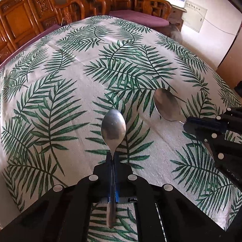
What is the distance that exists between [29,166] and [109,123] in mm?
132

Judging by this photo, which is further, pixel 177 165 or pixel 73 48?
pixel 73 48

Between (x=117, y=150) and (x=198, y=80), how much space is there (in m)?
0.223

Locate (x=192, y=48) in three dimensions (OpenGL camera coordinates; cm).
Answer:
(101.2, 101.7, -112.8)

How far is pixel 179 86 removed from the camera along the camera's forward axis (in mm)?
180

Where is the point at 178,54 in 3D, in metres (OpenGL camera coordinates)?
(0.150, 0.172, -0.232)

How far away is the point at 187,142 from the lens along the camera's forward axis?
13.9 centimetres

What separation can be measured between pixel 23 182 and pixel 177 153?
0.722 feet

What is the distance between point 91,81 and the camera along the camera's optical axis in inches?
6.83

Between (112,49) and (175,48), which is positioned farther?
(175,48)

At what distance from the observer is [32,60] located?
0.213m

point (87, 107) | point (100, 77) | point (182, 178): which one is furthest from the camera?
point (100, 77)

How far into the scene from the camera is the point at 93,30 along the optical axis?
27.2cm

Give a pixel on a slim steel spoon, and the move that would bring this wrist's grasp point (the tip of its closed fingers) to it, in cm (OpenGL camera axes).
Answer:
(113, 126), offset (0.2, 3.4, -1.0)

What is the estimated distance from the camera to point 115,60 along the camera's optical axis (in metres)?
0.197

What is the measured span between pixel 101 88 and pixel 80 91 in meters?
0.032

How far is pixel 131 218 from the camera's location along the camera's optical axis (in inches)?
3.83

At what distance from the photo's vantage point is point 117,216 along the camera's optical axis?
9.8 centimetres
